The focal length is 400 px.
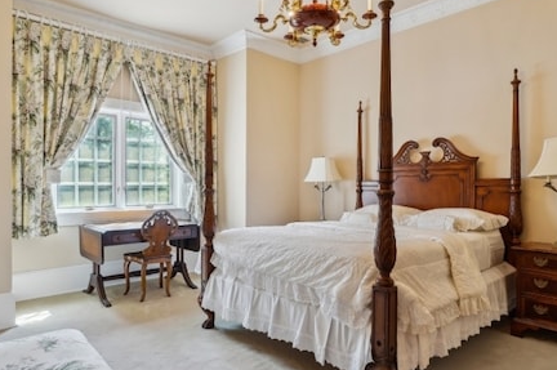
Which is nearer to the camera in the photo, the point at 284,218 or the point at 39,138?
the point at 39,138

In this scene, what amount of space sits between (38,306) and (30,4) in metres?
2.97

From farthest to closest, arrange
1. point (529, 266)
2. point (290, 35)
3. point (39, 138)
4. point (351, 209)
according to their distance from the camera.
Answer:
1. point (351, 209)
2. point (39, 138)
3. point (529, 266)
4. point (290, 35)

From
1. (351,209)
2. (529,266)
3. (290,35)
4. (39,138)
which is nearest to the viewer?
(290,35)

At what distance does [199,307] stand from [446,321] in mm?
2307

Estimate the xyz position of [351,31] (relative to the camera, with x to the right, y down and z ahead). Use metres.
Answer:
(0.88, -1.85, 4.88)

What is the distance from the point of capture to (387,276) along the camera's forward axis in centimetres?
211

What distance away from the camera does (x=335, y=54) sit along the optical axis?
5.17 m

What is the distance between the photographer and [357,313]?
2164 millimetres

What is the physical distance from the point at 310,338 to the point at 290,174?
327cm

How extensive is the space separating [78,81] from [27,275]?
6.75 ft

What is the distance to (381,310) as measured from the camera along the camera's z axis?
208 centimetres

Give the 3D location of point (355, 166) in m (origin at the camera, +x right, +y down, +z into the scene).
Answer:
(0.94, -0.22, 4.97)

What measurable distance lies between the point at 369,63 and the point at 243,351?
3.52 m

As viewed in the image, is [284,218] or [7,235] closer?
[7,235]

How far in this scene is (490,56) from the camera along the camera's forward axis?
379 cm

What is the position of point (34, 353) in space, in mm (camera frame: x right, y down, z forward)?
(-986, 681, 1627)

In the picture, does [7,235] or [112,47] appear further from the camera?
[112,47]

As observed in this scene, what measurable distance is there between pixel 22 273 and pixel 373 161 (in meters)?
3.95

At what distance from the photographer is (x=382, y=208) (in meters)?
2.13

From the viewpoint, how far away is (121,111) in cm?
479

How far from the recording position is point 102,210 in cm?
463

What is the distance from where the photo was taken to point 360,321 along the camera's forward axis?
7.08 feet
